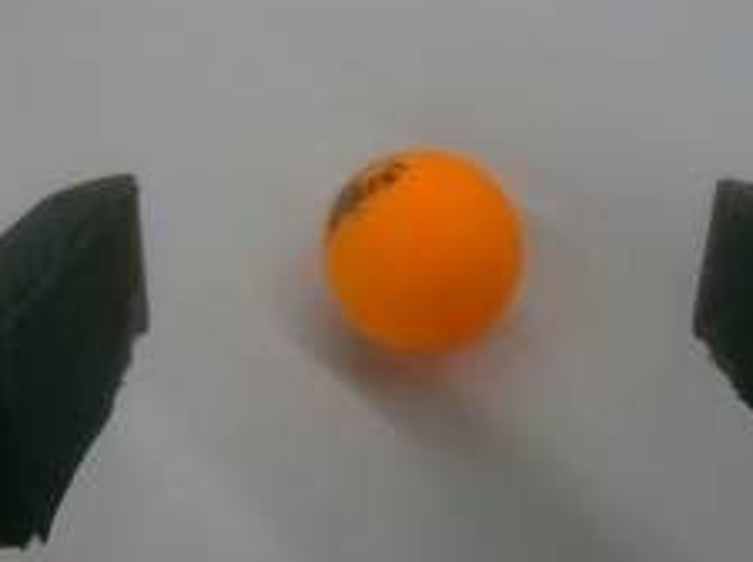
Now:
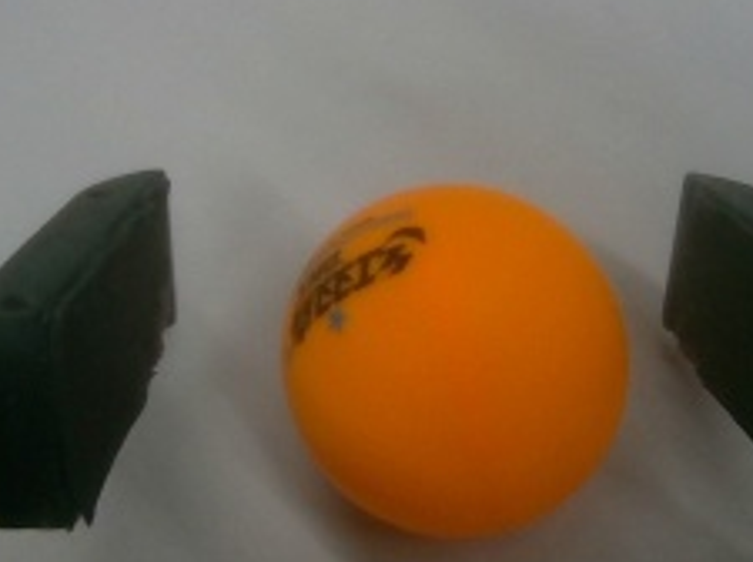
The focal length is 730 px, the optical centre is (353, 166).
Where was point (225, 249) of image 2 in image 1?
[270, 212]
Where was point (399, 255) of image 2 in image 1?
[391, 176]
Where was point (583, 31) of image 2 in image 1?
[512, 76]
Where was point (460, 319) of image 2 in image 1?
[423, 206]
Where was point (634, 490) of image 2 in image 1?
[539, 351]
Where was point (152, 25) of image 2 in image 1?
[213, 70]
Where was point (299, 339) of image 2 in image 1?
[331, 230]
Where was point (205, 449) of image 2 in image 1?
[261, 332]
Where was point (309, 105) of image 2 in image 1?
[325, 122]
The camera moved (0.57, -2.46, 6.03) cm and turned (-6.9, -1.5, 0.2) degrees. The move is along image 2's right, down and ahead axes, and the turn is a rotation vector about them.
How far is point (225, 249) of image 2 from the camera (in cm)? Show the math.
Match in image 1: (270, 212)
Lens distortion: small
With the camera's turn undone = (270, 212) rotated by (6.9, 1.5, -0.2) degrees = (289, 124)
Disparity in y = 124 − 249 = -125 px
Pixels from centre = 124 − 166 = -42 px
Depth = (focal length × move down − pixels from centre × move ahead) ÷ disparity = (730 × (-2.46) − (-42) × 6.03) ÷ (-125) = (-1795.8 − (-253.26)) ÷ (-125) = -1542.54 ÷ (-125) = 12.3 cm
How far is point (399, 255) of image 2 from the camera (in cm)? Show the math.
Match in image 1: (391, 176)
Lens distortion: small
With the camera's turn undone = (391, 176) rotated by (6.9, 1.5, -0.2) degrees = (410, 88)
Disparity in y = 88 − 255 = -167 px
Pixels from centre = 88 − 166 = -78 px
Depth = (focal length × move down − pixels from centre × move ahead) ÷ disparity = (730 × (-2.46) − (-78) × 6.03) ÷ (-167) = (-1795.8 − (-470.34)) ÷ (-167) = -1325.46 ÷ (-167) = 7.9 cm
